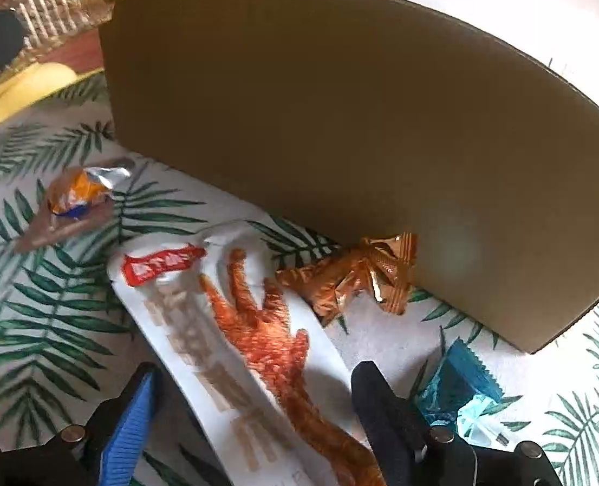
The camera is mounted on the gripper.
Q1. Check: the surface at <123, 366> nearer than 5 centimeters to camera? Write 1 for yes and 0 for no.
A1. 0

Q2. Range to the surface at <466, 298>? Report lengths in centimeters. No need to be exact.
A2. Roughly 15 centimeters.

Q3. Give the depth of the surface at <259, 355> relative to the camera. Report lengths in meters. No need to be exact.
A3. The surface at <259, 355> sits about 0.10 meters away.

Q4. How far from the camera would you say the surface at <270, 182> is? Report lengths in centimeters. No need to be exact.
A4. About 17 centimeters from the camera.

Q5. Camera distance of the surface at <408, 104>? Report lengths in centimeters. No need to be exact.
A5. Roughly 11 centimeters.

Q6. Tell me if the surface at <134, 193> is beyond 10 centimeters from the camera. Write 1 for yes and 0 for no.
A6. 1

